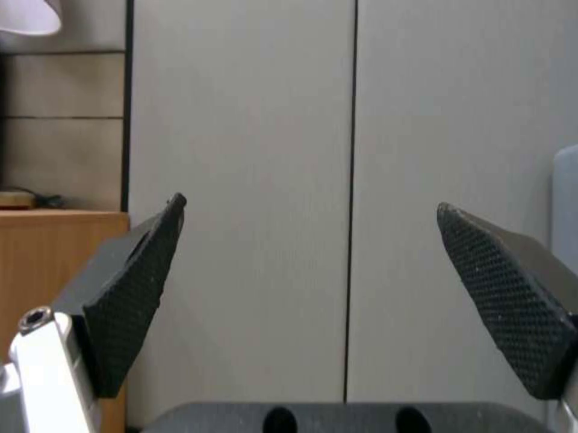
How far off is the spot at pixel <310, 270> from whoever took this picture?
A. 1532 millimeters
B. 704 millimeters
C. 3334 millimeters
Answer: B
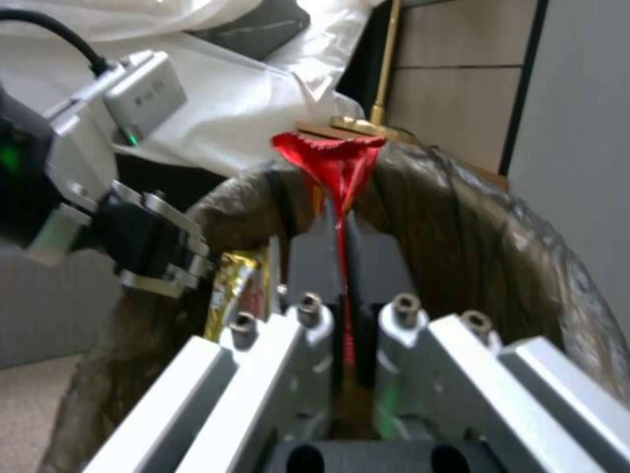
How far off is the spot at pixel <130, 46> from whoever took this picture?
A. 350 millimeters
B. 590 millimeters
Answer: B
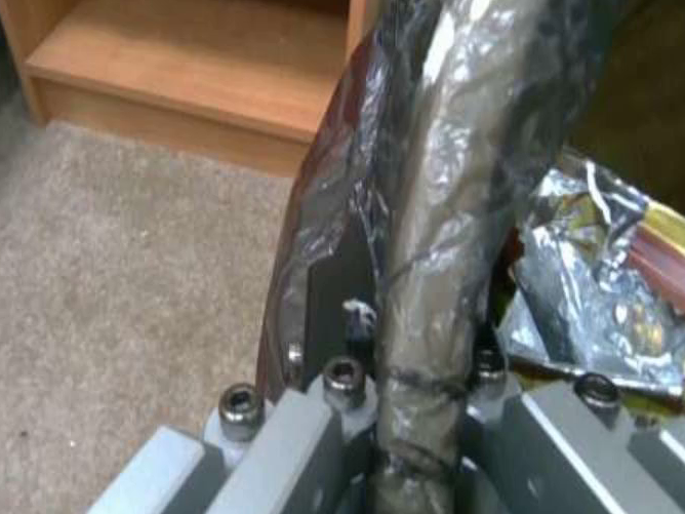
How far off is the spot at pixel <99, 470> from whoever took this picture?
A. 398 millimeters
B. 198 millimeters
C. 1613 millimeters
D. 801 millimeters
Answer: A
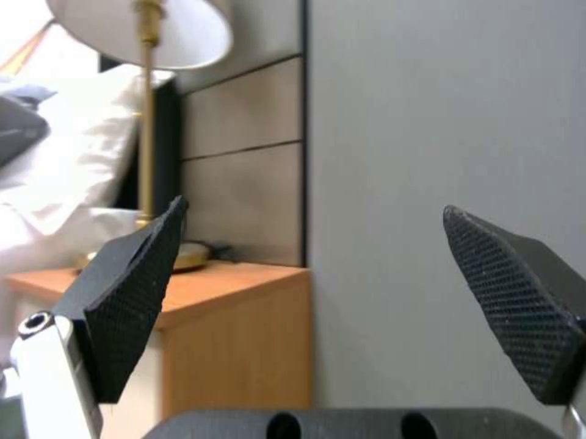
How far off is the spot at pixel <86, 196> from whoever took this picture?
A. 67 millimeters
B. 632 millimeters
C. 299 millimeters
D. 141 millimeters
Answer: B
